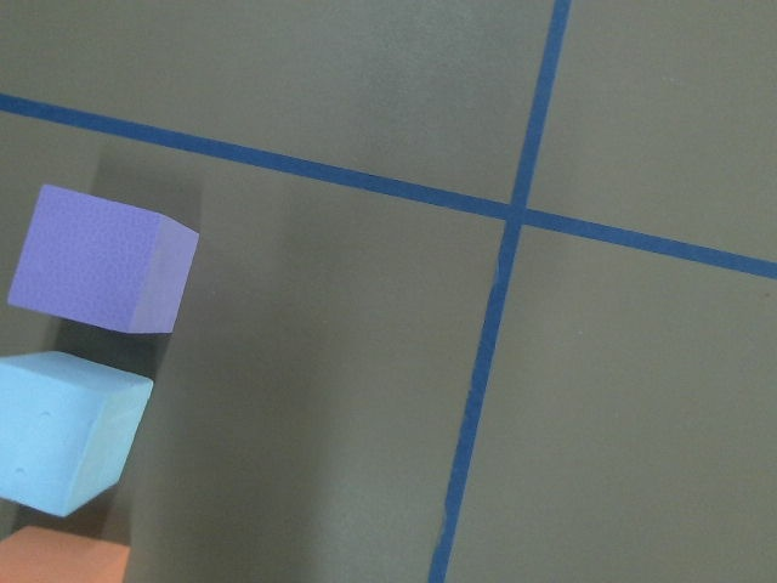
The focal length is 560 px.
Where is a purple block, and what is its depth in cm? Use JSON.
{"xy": [103, 259], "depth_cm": 27.1}
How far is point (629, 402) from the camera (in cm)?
33.9
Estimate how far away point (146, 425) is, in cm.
32.7
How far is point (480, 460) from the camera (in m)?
0.33
